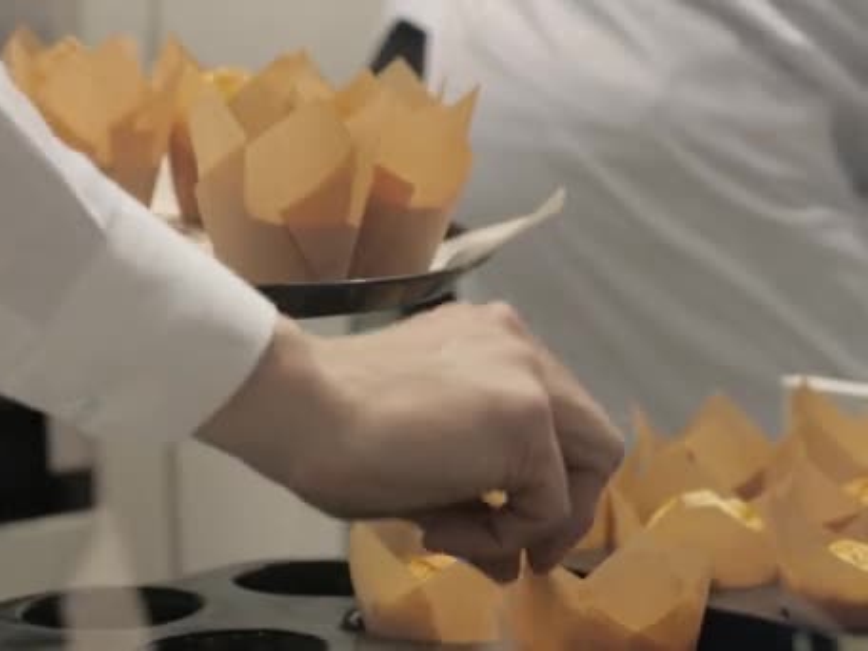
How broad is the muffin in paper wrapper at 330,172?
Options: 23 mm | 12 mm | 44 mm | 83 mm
83 mm
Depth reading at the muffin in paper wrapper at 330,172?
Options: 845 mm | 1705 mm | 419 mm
845 mm
